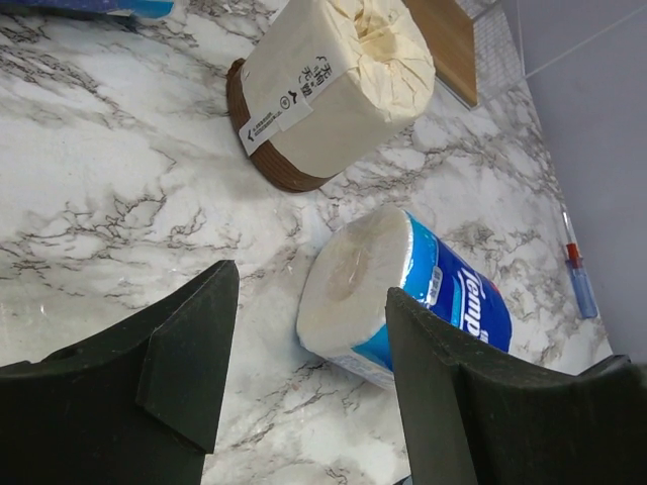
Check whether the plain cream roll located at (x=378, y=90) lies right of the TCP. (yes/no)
yes

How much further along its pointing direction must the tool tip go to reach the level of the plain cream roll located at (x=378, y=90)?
13.7 cm

